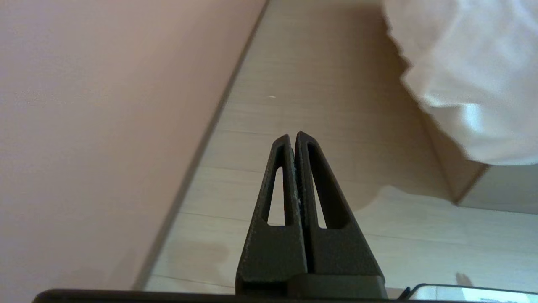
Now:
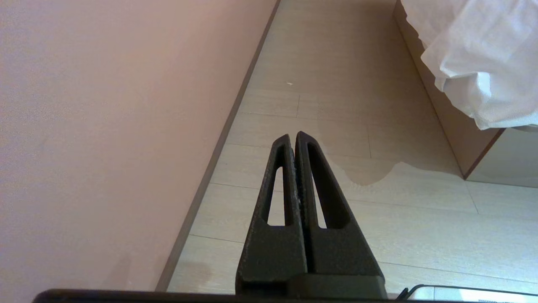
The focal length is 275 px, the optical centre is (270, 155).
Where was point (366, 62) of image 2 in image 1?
[354, 72]
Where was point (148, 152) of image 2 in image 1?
[85, 199]
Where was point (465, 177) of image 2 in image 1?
[456, 203]
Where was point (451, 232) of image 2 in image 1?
[441, 268]
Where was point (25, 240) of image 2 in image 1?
out of view
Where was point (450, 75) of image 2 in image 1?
[435, 104]
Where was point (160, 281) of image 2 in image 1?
out of view
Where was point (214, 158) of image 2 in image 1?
[186, 184]
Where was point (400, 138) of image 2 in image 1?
[387, 158]
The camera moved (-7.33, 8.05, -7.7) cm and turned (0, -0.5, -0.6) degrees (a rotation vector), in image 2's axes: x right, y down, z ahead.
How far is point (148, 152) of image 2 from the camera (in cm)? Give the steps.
In image 1: (85, 199)
Lens distortion: small
With the camera's turn undone = (85, 199) rotated by (0, 0.5, 0.6) degrees = (88, 197)
Disparity in x = 88 - 148 = -60 px
Pixels from centre = 88 - 270 = -182 px
Depth = (focal length * move right - pixels from centre * move ahead) / disparity = (275 * (-7.33) - (-182) * (-7.7)) / (-60) = (-2015.75 - 1401.4) / (-60) = -3417.15 / (-60) = 57.0 cm
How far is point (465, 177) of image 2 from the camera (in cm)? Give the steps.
In image 1: (456, 203)
Lens distortion: small
With the camera's turn undone = (456, 203) rotated by (0, 0.5, 0.6) degrees = (459, 205)
Disparity in y = 205 - 177 = 28 px
Pixels from centre = 205 - 155 = 50 px
Depth = (focal length * move down - pixels from centre * move ahead) / disparity = (275 * 8.05 - 50 * (-7.7)) / 28 = (2213.75 - (-385)) / 28 = 2598.75 / 28 = 92.8 cm
